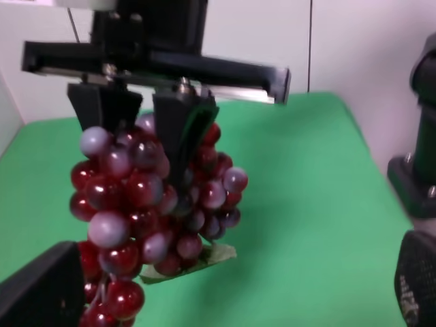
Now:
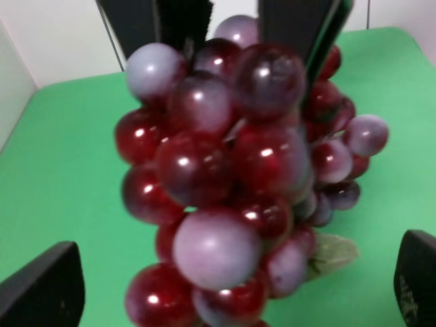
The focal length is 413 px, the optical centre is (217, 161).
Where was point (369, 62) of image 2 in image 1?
[302, 119]
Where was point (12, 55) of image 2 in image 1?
[5, 94]
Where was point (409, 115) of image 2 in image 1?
[325, 163]
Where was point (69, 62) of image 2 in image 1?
[55, 103]
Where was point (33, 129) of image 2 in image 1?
[18, 158]
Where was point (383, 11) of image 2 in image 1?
[320, 79]
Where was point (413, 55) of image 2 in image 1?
[337, 116]
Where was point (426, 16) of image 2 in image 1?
[355, 85]
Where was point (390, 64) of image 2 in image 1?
[318, 122]
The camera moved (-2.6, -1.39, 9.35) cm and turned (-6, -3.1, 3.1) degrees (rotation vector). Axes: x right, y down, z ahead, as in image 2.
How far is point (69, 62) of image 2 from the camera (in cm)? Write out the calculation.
Match in image 1: (55, 103)
Lens distortion: small
Corrected for the turn = (55, 103) rotated by (6, 3.1, -3.1) degrees = (73, 68)
Parallax in y = 68 - 62 = 6 px, too small to triangulate
Depth by eye ≈ 59.6 cm
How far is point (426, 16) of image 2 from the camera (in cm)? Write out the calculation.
Match in image 1: (355, 85)
Lens distortion: small
Corrected for the turn = (355, 85) rotated by (6, 3.1, -3.1) degrees = (379, 29)
Parallax in x = 379 - 426 = -47 px
Pixels from centre = 379 - 217 = 162 px
Depth = (focal length × move right - pixels from centre × move ahead) / parallax = (413 × (-2.6) - 162 × 9.35) / (-47) = (-1073.8 - 1514.7) / (-47) = -2588.5 / (-47) = 55.1 cm
